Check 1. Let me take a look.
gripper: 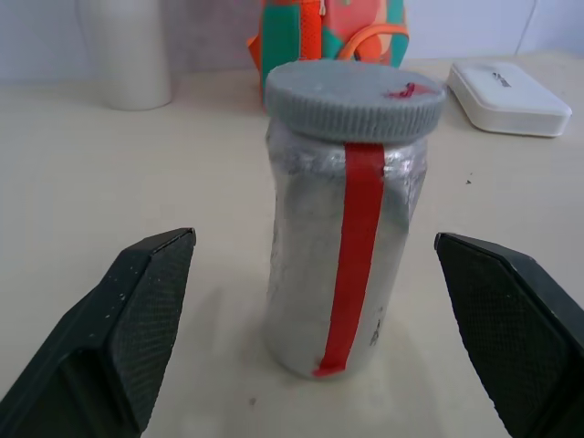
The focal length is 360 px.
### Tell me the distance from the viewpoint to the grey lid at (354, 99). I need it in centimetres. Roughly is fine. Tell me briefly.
Close to 8 cm.

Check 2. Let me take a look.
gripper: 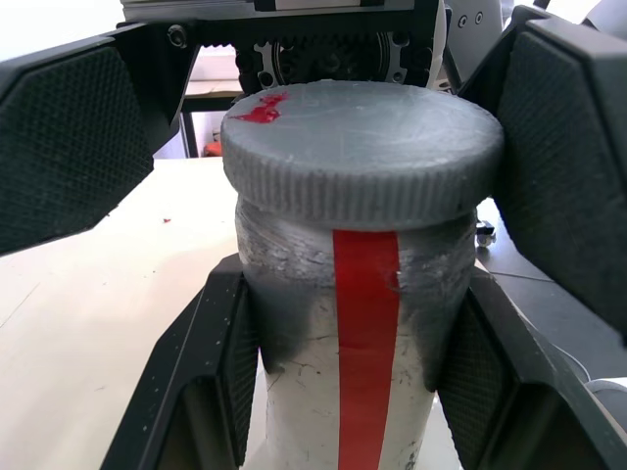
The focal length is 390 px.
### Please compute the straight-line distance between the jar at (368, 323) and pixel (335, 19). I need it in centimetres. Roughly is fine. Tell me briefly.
Close to 7 cm.

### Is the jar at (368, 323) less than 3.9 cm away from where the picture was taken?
No

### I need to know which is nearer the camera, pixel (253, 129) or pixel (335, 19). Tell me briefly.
It looks like pixel (253, 129) is nearer.

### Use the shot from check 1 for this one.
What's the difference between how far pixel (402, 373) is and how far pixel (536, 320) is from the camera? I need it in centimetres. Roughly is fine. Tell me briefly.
7 cm, approximately.

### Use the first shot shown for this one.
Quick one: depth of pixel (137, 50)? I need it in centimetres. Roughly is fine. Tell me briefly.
35 cm.

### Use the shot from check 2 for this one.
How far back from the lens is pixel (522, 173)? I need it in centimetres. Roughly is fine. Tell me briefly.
6 cm from the camera.

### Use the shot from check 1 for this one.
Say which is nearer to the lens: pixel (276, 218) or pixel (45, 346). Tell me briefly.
Pixel (45, 346) is closer to the camera.

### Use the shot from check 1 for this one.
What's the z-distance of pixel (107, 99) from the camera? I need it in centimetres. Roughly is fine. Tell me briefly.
Roughly 38 cm from the viewpoint.

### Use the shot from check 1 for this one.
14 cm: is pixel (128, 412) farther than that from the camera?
No

